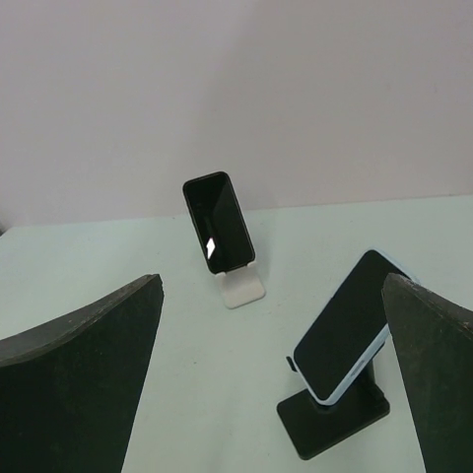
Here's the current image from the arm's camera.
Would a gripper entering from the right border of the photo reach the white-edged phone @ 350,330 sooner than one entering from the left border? yes
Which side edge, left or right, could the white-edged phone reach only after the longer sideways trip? left
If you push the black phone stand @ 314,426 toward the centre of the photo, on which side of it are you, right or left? right
